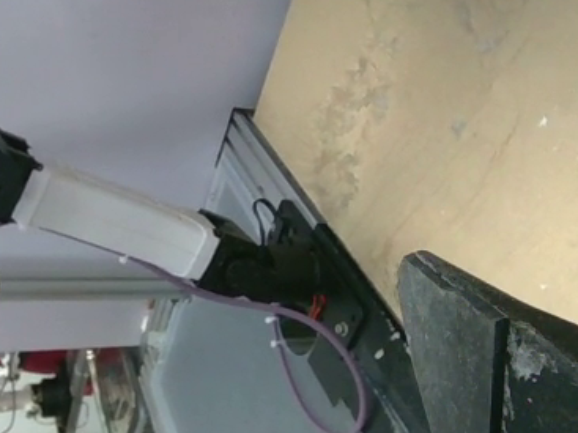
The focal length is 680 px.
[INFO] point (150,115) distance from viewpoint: 90 cm
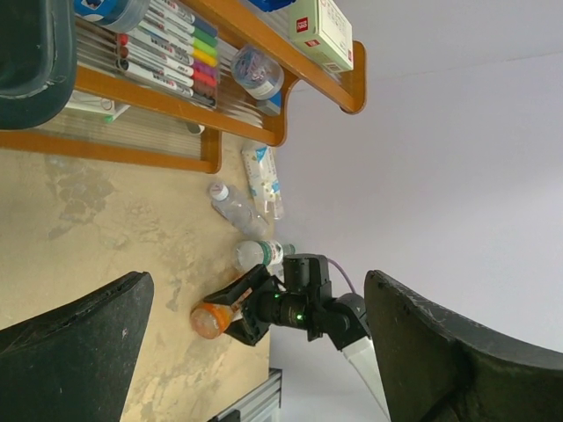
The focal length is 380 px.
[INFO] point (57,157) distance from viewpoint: 47 cm
